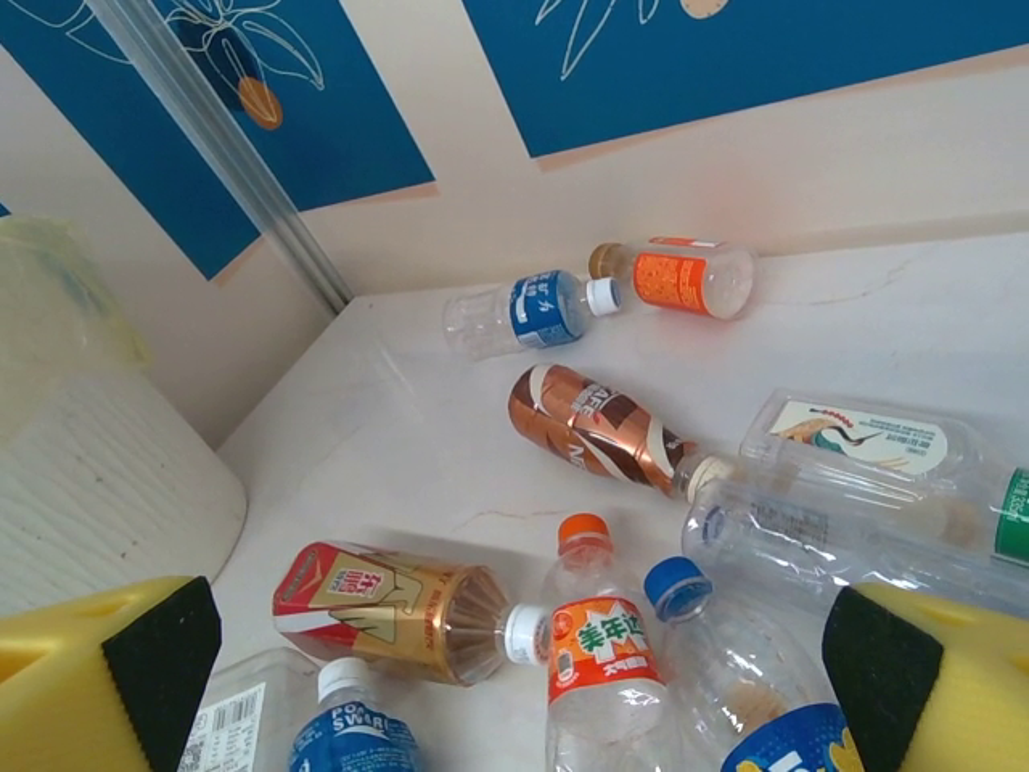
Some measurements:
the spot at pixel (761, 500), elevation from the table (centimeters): 4
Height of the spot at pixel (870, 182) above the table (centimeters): 5
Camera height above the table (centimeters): 32
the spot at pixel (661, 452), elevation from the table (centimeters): 4
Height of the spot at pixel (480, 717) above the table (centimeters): 0
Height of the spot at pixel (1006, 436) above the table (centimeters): 0
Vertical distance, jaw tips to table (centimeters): 25
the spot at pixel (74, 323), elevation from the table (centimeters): 22
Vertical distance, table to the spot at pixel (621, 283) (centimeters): 3
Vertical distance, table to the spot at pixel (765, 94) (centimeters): 13
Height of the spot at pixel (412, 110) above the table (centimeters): 20
